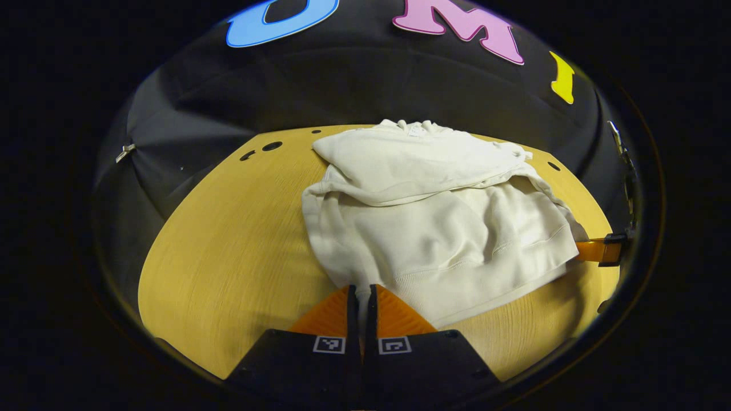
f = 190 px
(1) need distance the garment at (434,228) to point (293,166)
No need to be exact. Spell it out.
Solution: Twenty-seven centimetres
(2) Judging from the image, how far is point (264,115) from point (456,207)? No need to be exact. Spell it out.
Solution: Fifty-six centimetres
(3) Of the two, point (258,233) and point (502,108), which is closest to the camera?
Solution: Point (258,233)
